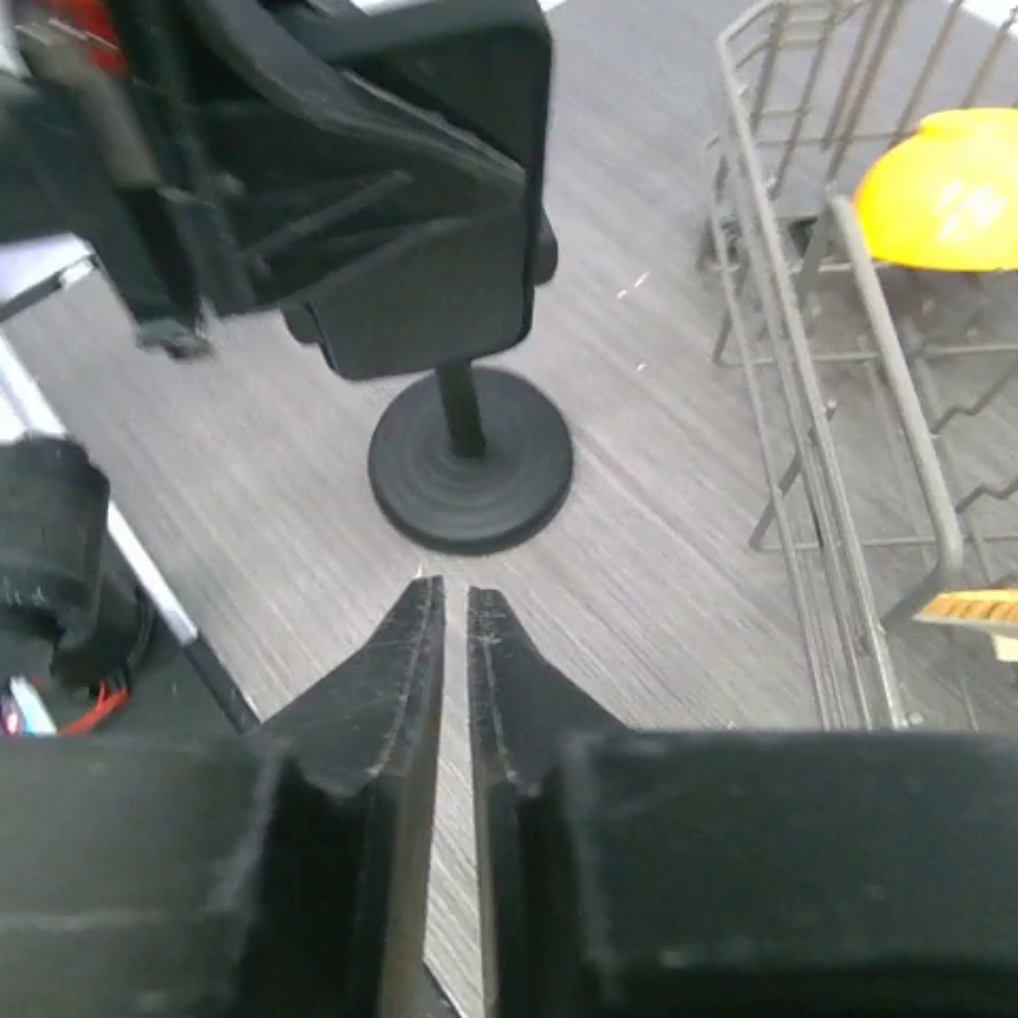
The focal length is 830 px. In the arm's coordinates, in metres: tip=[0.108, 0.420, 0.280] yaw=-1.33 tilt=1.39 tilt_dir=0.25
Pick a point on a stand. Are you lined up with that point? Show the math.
Stand: at (469, 461)
Spot straight below the gripper: (506, 829)
Error right in the image ≈ -0.015 m
Error up in the image ≈ 0.182 m
Image right, in the arm's axes = (cos(yaw), sin(yaw)) = (cos(-1.33), sin(-1.33)) = (0.238, -0.971)
Image up, in the arm's axes = (-sin(yaw), cos(yaw)) = (0.971, 0.238)
Move = error right · image right + error up · image up = -0.015 · (0.238, -0.971) + 0.182 · (0.971, 0.238) = (0.173, 0.058) m
Target = tip + move = (0.108, 0.420) + (0.173, 0.058) = (0.281, 0.478) m
Distance to move = √(0.173² + 0.058²) = 0.182 m
Lined up (within 0.02 m)? 0.182 ≥ 0.02, so no
